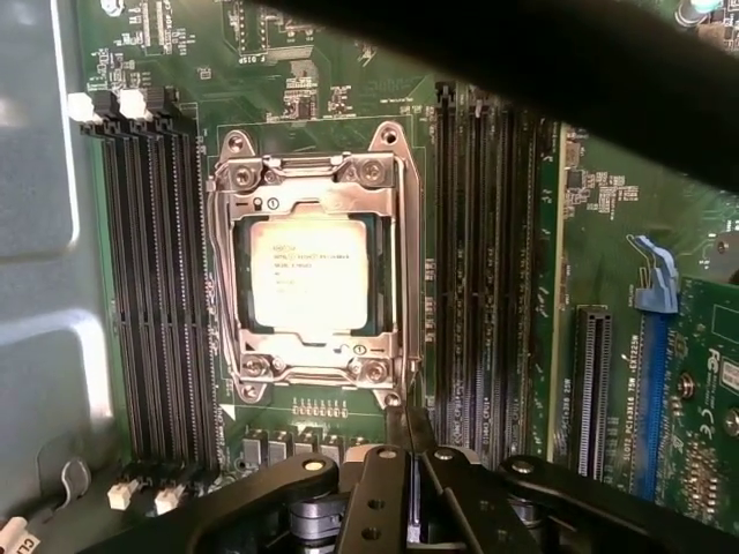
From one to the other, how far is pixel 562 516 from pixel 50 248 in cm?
18.1

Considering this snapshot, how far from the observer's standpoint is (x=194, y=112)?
16.6 cm

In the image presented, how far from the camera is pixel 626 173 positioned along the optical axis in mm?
144

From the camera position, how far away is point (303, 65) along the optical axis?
157 millimetres

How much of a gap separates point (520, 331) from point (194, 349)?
0.122 meters

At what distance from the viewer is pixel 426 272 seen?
0.517 feet

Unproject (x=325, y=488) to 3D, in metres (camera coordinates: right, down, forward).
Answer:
(-0.010, 0.047, 0.102)

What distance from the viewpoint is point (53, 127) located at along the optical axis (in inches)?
6.45

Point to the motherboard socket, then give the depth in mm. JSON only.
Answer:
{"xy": [396, 260], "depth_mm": 156}

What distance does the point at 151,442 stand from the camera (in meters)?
0.186

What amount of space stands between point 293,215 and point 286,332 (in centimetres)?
4.2

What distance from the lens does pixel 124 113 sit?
15.2 centimetres

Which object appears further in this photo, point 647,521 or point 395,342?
point 395,342

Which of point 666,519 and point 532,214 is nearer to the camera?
point 666,519

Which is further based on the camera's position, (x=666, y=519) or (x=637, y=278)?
(x=637, y=278)

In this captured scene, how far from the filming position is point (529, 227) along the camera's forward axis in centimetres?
14.7

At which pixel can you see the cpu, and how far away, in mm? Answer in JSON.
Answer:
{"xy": [311, 274], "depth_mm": 159}

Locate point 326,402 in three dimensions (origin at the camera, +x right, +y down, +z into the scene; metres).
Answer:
(-0.017, 0.045, 0.172)

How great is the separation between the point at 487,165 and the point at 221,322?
4.45 inches
